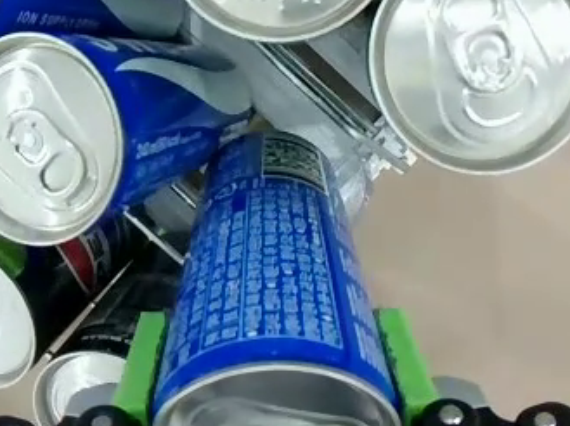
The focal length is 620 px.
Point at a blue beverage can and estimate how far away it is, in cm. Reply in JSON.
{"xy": [276, 423], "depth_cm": 10.3}
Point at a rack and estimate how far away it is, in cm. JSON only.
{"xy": [326, 68], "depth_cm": 26.7}
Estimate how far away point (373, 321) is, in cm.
13.1
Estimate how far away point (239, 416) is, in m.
0.102
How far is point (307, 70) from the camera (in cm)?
26.8
